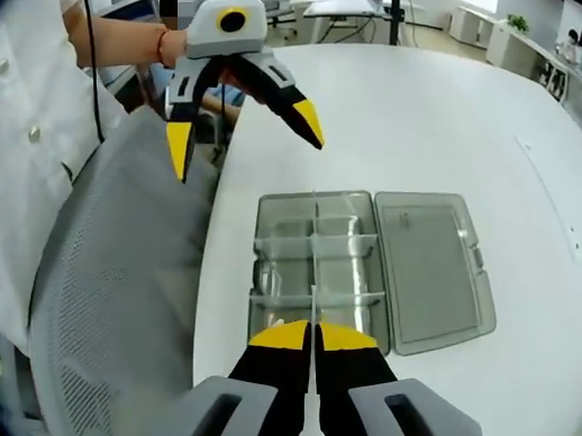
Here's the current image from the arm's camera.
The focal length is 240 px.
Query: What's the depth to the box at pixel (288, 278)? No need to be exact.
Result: 10in
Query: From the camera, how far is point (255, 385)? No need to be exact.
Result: 2in
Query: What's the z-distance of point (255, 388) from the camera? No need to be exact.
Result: 2in
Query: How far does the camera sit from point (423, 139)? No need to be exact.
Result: 13in
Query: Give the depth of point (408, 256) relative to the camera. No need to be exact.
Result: 8in
